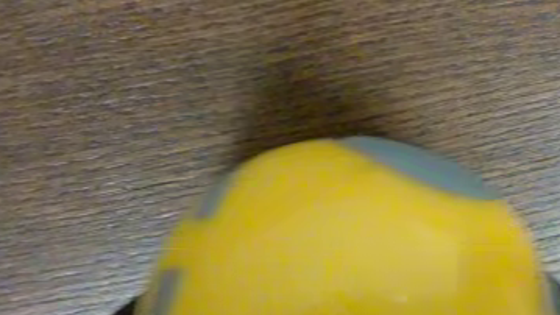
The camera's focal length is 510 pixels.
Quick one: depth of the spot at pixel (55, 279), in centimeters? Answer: Around 11.8 centimeters.
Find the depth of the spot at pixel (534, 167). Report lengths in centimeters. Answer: About 9.3 centimeters.
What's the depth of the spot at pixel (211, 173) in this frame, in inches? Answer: Somewhere near 4.2 inches.
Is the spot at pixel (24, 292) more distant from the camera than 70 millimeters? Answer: Yes
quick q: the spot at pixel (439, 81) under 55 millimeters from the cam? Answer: No
